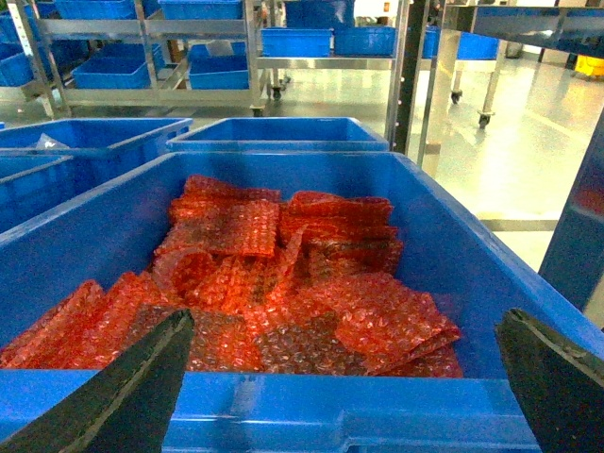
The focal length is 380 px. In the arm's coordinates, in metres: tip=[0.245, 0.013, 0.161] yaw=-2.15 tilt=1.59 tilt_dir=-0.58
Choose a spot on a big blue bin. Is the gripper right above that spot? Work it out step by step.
Big blue bin: pixel (101, 235)
Spot straight below the gripper: (336, 424)
Error right in the image ≈ -0.210 m
Error up in the image ≈ 0.234 m
Image right, in the arm's axes = (cos(yaw), sin(yaw)) = (cos(-2.15), sin(-2.15)) = (-0.547, -0.837)
Image up, in the arm's axes = (-sin(yaw), cos(yaw)) = (0.837, -0.547)
Move = error right · image right + error up · image up = -0.210 · (-0.547, -0.837) + 0.234 · (0.837, -0.547) = (0.311, 0.048) m
New position = tip + move = (0.245, 0.013) + (0.311, 0.048) = (0.556, 0.061) m
Distance to move = √(0.311² + 0.048²) = 0.315 m
Lined up (within 0.02 m)? 0.315 ≥ 0.02, so no
